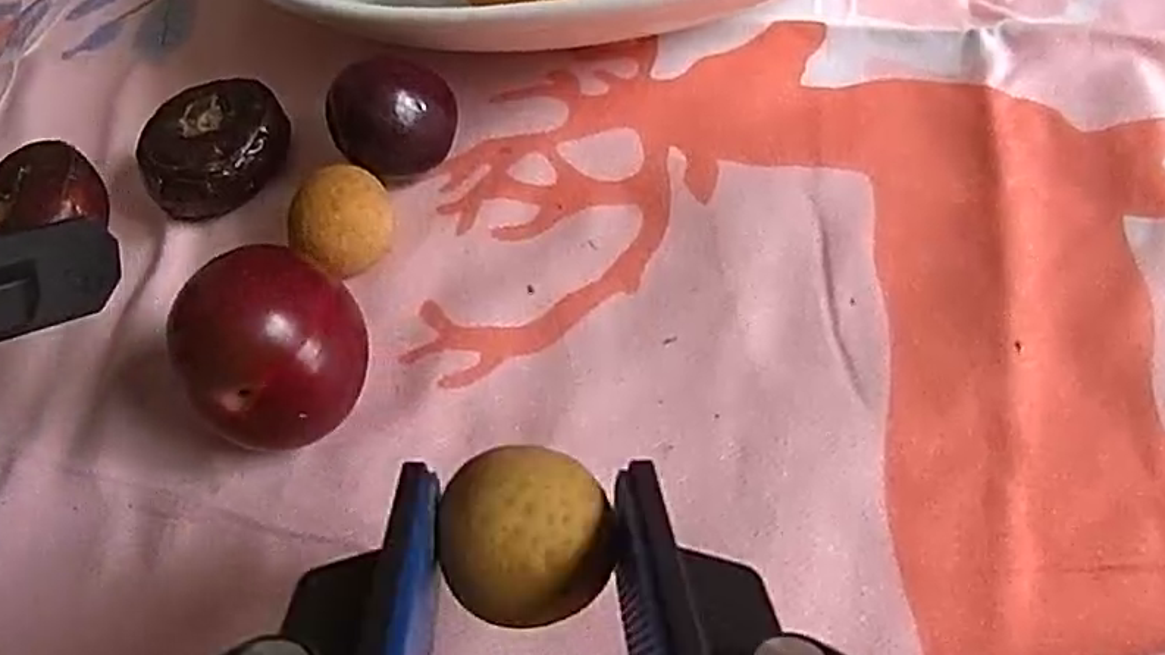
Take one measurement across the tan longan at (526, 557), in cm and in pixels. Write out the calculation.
True span ~ 2.4 cm
Edges: (516, 446), (533, 629)
Apparent span = sqrt((533 - 516)**2 + (629 - 446)**2) = 184 px
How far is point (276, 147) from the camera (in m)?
0.222
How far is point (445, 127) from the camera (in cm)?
20.4
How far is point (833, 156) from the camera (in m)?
0.187
